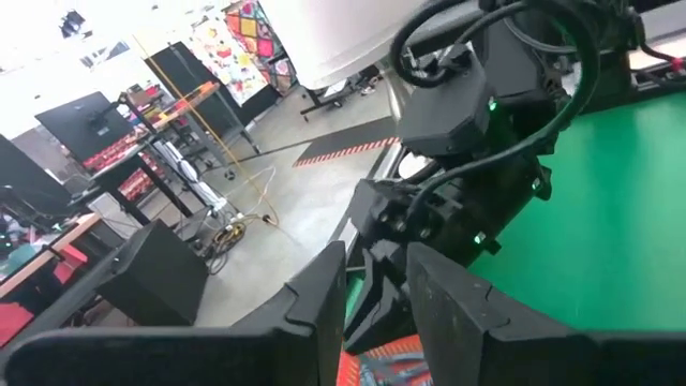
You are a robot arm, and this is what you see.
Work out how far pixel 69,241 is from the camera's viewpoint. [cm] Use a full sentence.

Relative to the camera, pixel 69,241 sits at a depth of 218.9 cm.

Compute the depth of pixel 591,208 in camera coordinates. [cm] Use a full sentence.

The estimated depth of pixel 591,208 from the camera is 41.9 cm.

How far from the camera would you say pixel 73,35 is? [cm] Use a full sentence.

Looking through the camera, pixel 73,35 is about 454.3 cm away.

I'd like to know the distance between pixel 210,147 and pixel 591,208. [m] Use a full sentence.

distance from pixel 210,147 to pixel 591,208 is roughly 4.429 m

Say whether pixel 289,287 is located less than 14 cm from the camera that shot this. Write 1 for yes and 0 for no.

1

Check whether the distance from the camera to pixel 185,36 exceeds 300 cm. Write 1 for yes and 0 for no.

1

